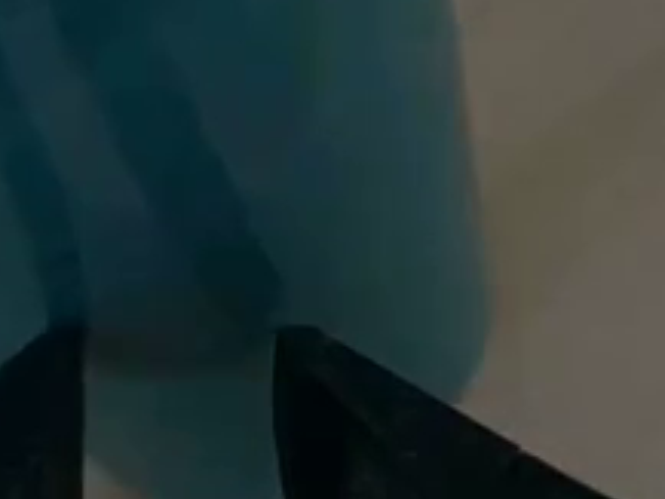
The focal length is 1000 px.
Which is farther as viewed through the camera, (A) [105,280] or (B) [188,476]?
(B) [188,476]

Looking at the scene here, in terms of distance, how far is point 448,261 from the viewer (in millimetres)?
137

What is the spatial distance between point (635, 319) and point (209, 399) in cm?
6.6

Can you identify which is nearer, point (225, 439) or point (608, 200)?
point (225, 439)

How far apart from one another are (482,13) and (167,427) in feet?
0.389

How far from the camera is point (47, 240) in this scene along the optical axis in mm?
97

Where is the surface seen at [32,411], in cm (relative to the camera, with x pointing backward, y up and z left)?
(-8.0, -1.4, 2.5)

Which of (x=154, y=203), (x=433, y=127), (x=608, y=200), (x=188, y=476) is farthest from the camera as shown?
(x=608, y=200)

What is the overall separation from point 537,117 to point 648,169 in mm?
23

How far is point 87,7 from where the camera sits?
7.8 centimetres

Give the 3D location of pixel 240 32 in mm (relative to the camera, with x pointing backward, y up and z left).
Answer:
(-87, 19, 8)

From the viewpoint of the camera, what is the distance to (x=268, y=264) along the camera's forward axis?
110 mm

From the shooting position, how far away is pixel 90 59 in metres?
0.081

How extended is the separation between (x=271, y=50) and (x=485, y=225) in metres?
0.090

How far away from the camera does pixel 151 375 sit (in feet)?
0.389

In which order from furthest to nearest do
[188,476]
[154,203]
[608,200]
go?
[608,200] → [188,476] → [154,203]

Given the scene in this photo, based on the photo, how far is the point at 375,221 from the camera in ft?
0.384

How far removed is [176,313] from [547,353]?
0.216 ft

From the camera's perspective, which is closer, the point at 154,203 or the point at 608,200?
the point at 154,203

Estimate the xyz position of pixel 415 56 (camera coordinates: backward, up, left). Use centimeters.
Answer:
(-11.0, 2.1, -0.8)

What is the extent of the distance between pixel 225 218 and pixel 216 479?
0.053 meters

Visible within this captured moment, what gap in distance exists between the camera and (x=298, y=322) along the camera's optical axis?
0.119 meters

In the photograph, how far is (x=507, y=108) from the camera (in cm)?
19.0
